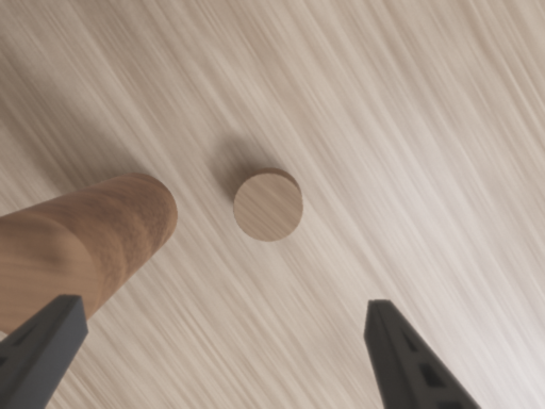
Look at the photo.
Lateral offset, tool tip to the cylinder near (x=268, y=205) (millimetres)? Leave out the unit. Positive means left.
-11
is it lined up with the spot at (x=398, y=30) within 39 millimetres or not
No
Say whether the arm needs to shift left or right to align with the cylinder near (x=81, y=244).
left
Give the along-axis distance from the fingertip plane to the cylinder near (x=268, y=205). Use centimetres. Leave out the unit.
8.1
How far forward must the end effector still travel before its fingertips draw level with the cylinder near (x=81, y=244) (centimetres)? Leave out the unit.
1.8
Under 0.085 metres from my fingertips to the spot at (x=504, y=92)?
No
